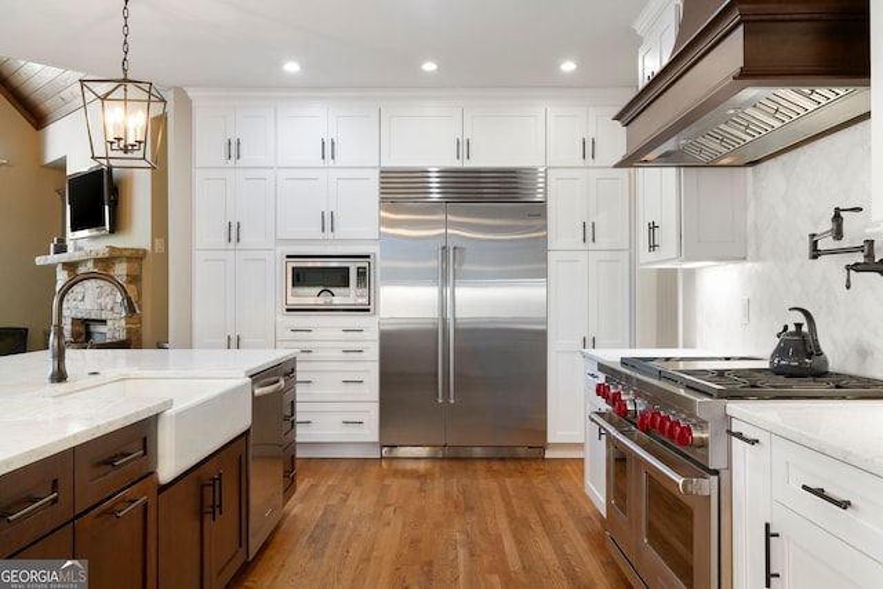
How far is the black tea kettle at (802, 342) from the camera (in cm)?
197.9
